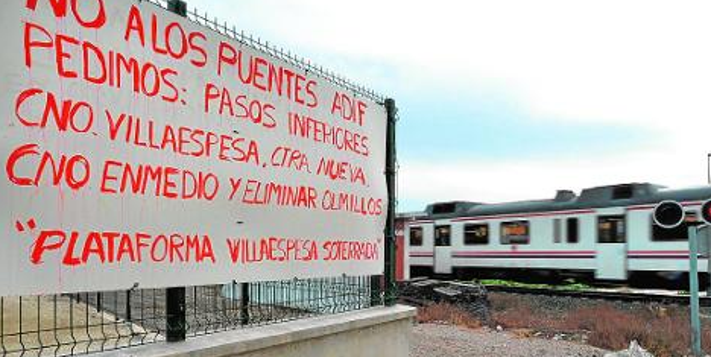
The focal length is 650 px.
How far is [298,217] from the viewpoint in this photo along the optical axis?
13.7 ft

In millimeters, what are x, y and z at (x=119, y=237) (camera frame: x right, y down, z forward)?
(-1095, 277, 3099)

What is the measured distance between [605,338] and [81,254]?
9.71m

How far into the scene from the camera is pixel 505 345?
10075mm

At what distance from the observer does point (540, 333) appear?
1192 centimetres

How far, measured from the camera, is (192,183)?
3.44 meters

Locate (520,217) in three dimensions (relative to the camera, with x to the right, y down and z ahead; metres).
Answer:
(5.66, 1.36, 22.03)

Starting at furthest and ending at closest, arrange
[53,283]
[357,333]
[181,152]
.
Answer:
[357,333] → [181,152] → [53,283]

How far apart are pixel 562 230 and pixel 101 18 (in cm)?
1927

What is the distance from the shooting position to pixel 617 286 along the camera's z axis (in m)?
20.4

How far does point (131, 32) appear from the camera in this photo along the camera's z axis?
10.6 feet

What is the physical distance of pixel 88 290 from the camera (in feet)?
9.74

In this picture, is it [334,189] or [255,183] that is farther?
[334,189]

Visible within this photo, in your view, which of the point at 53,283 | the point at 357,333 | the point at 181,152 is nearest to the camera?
the point at 53,283

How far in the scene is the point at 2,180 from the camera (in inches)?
105

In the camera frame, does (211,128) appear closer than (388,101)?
Yes

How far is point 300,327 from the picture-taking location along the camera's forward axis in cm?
392

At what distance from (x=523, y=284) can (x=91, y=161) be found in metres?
19.5

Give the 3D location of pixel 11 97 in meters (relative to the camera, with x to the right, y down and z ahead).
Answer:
(-1.37, -0.32, 2.70)

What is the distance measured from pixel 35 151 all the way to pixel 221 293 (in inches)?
59.7

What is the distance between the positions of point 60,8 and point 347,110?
2203 mm

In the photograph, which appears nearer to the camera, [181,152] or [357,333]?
[181,152]

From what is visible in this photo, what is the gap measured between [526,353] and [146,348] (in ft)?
24.5
